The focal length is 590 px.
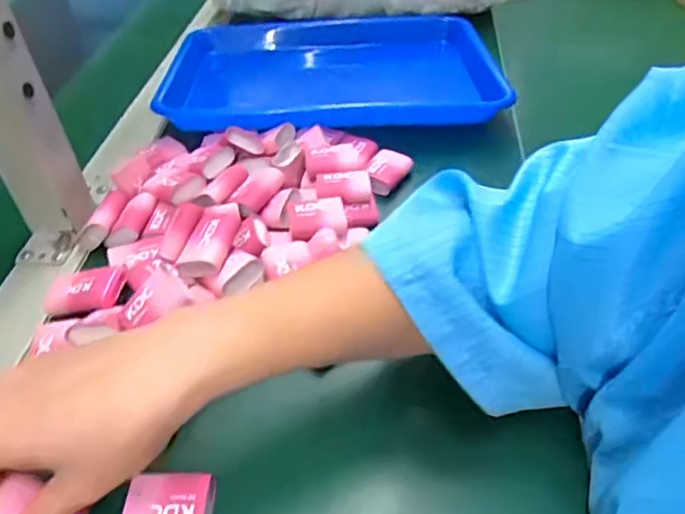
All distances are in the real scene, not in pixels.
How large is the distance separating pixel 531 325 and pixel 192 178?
0.959 ft

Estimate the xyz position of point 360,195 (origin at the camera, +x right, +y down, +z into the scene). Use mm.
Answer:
(15, -48, 464)

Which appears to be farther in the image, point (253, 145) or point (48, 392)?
point (253, 145)

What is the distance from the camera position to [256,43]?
694 millimetres

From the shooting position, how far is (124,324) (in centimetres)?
36.3

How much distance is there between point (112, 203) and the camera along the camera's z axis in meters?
0.462

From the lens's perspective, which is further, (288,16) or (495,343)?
(288,16)

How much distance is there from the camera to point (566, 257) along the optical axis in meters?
0.266

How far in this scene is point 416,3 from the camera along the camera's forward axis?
740 millimetres

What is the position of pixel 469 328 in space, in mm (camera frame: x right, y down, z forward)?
(62, 35, 288)

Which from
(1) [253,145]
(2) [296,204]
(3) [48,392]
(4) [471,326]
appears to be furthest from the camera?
(1) [253,145]

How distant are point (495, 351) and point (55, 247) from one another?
347 millimetres

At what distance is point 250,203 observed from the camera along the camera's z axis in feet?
1.455

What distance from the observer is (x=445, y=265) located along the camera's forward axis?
0.291 metres

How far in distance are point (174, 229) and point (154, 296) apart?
59 millimetres

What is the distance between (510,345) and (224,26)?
0.583 m

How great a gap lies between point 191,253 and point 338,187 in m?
0.132

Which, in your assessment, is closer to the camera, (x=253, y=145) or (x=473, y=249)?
(x=473, y=249)

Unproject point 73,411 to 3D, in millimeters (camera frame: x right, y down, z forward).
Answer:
(-112, 64, 246)

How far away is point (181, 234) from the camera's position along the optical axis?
402mm

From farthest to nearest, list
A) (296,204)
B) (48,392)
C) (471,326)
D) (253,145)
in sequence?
(253,145) → (296,204) → (471,326) → (48,392)

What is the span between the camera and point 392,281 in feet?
0.957

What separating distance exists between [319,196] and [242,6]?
1.207ft
